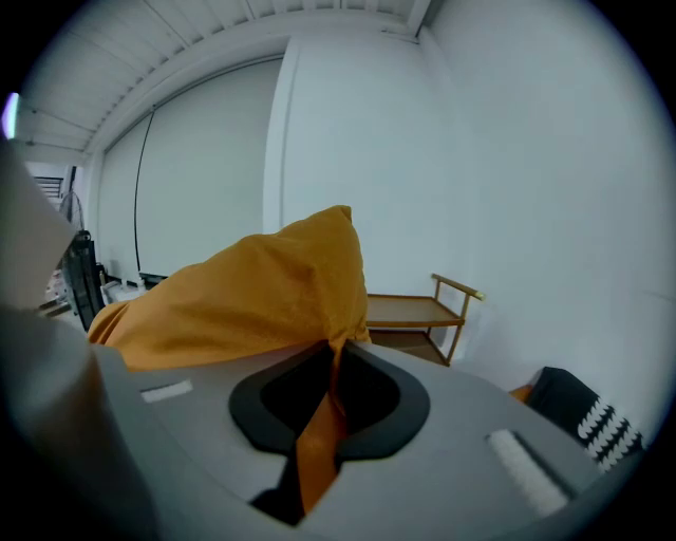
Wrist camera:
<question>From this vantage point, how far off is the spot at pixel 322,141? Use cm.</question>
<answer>69.7cm.</answer>
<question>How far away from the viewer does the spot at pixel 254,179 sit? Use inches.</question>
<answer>34.0in.</answer>
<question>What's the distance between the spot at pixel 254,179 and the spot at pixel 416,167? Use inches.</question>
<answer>37.2in.</answer>
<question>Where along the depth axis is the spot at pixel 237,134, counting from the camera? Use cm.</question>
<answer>80.9cm.</answer>
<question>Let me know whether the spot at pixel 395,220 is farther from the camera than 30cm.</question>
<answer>Yes.</answer>
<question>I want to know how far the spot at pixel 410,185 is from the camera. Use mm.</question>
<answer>708mm.</answer>
